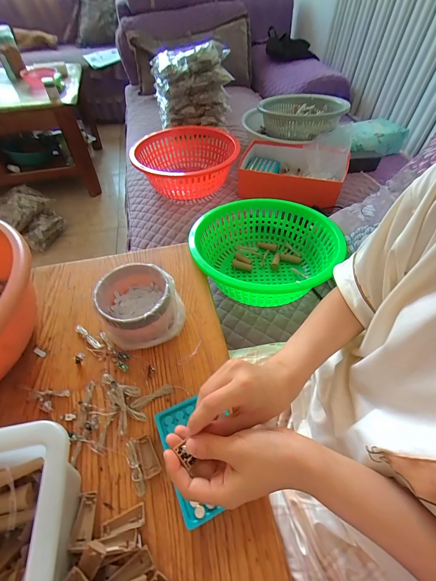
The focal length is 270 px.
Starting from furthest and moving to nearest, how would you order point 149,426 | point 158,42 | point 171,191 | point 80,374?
point 158,42 > point 171,191 > point 80,374 > point 149,426

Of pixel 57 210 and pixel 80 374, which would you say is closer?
pixel 80 374

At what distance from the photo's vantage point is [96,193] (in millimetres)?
1605

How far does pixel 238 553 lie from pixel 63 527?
0.644ft

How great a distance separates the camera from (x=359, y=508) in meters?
0.220

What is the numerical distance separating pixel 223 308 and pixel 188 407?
26.0cm

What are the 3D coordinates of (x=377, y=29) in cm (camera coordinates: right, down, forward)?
(71.9, -118.0, 120.4)

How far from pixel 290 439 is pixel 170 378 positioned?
0.748 ft

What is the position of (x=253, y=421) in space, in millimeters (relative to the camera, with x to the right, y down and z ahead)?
(36, 131, 266)

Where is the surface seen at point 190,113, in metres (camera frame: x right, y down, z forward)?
(-0.110, -0.707, 1.062)

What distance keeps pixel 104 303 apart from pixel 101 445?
0.211 metres

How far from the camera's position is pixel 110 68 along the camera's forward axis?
1.882 metres

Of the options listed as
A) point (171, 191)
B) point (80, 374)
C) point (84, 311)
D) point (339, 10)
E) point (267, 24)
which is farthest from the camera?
point (267, 24)

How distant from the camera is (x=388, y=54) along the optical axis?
116.1cm

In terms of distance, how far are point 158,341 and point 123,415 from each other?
0.118 metres

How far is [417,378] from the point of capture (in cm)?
24.3

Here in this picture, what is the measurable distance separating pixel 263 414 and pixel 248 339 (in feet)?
0.952

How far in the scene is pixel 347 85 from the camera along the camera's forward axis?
4.536 feet

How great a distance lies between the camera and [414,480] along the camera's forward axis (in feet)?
0.704

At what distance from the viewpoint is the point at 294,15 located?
1961 millimetres

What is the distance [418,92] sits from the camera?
1026 millimetres

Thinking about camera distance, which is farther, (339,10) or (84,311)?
(339,10)

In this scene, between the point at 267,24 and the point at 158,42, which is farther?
the point at 267,24
